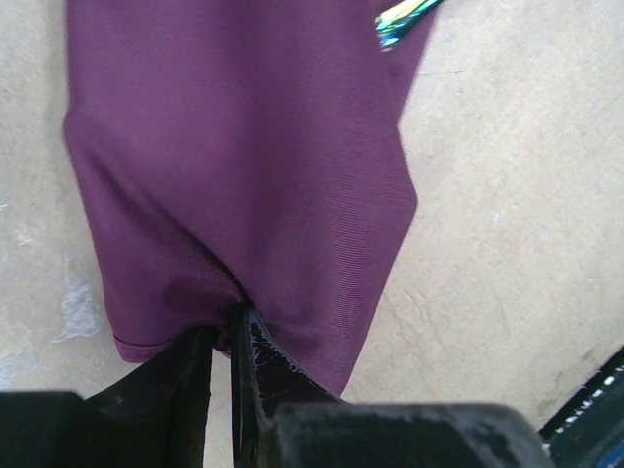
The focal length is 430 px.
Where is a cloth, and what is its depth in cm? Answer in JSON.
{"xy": [236, 105], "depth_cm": 11.7}
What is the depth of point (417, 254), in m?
0.167
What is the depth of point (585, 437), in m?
0.250
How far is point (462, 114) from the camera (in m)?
0.150
